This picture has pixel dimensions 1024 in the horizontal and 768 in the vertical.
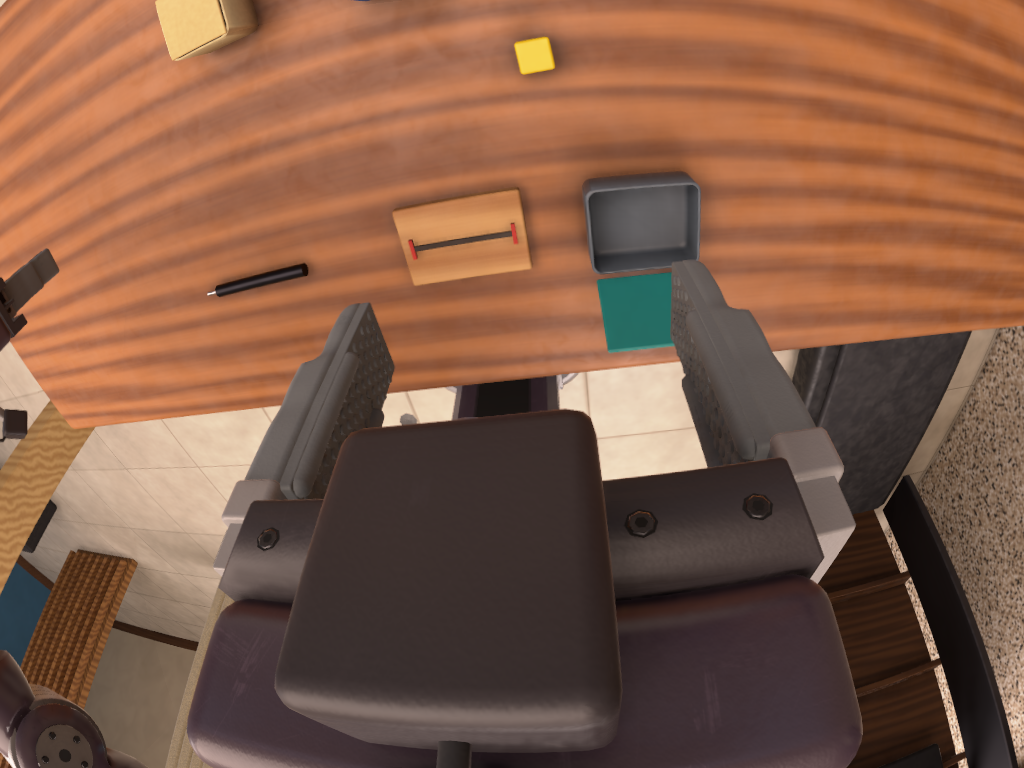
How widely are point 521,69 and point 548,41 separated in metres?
0.03

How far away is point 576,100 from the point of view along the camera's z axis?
400 mm

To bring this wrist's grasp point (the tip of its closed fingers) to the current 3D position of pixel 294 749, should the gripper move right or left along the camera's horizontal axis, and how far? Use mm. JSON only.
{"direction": "left", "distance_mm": 31}

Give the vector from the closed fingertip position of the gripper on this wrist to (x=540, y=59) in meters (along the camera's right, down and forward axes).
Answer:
(0.020, -0.248, 0.195)

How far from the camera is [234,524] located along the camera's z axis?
91mm

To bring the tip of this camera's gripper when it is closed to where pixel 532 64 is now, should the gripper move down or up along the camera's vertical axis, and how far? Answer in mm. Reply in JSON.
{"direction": "up", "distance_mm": 245}

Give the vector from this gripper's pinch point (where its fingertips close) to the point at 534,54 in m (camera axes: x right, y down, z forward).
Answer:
(0.015, -0.252, 0.192)

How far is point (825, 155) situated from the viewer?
0.41m

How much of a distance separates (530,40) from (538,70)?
2.8 centimetres

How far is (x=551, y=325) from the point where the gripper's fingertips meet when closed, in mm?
416

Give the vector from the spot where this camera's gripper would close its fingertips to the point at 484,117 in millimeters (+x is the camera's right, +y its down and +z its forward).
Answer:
(-29, -225, 256)

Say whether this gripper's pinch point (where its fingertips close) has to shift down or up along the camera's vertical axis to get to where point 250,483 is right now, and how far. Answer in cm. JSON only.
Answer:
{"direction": "down", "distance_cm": 4.4}

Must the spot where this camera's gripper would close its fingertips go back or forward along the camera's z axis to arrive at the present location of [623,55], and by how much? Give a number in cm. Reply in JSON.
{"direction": "forward", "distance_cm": 21.1}

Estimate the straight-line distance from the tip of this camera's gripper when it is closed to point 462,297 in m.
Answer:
0.40

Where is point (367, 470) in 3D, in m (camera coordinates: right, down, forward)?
(-0.016, 0.010, 0.054)

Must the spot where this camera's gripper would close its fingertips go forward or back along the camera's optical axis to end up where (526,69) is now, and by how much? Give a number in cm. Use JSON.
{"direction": "forward", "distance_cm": 20.1}

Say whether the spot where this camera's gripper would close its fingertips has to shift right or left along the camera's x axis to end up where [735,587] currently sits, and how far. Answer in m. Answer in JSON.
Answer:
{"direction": "right", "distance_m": 0.026}

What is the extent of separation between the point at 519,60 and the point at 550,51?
2.7 centimetres

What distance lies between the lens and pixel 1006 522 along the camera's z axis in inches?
51.11

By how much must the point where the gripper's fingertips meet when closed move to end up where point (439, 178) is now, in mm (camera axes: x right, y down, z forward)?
(-75, -180, 298)
